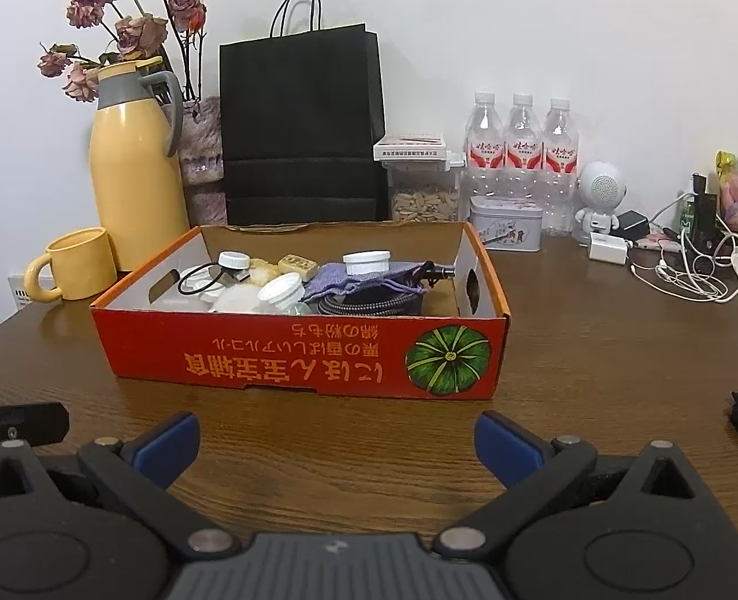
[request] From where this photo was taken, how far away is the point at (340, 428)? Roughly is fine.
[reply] 0.29 m
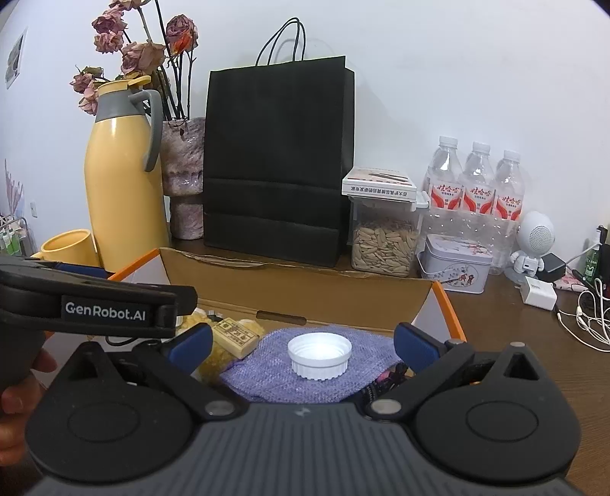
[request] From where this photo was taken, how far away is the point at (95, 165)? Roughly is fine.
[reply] 0.30 m
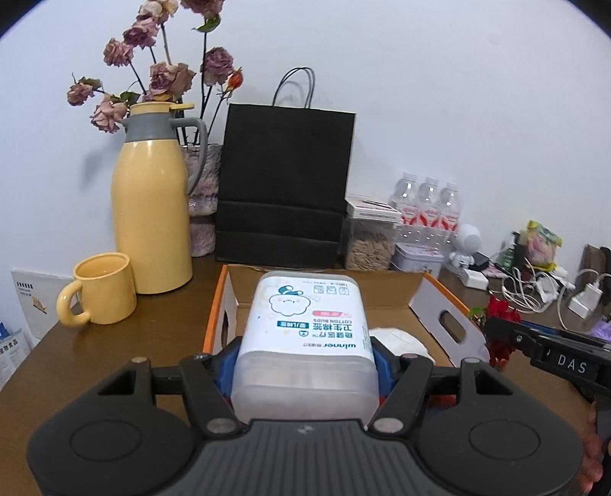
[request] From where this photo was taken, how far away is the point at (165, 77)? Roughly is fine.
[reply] 0.35 m
